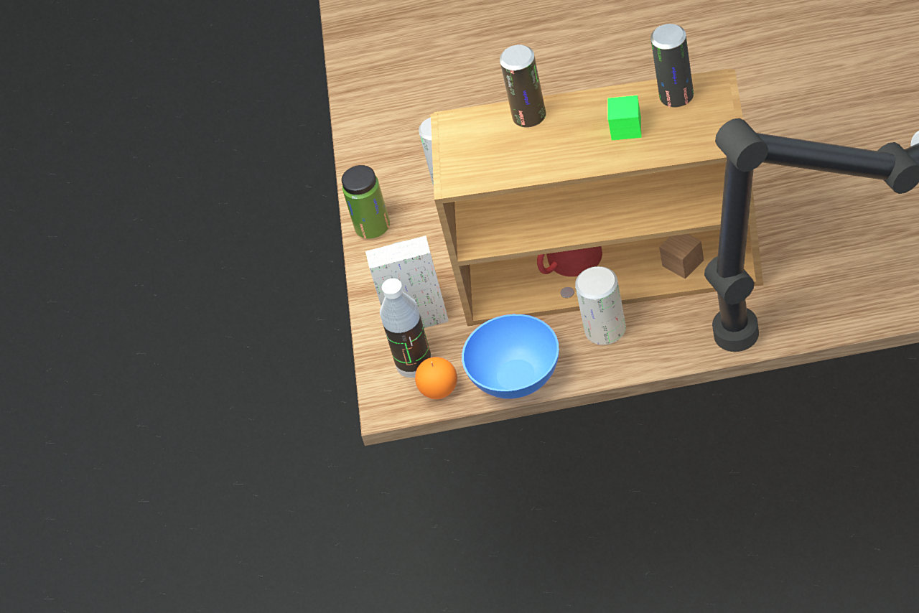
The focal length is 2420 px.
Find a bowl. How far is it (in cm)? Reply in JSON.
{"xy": [510, 355], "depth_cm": 383.5}
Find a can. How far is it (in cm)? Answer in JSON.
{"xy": [672, 65], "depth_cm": 362.9}
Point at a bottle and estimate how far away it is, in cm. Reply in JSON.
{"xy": [403, 329], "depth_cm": 375.5}
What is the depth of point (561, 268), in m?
3.903
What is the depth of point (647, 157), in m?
3.647
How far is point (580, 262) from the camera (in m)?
3.886
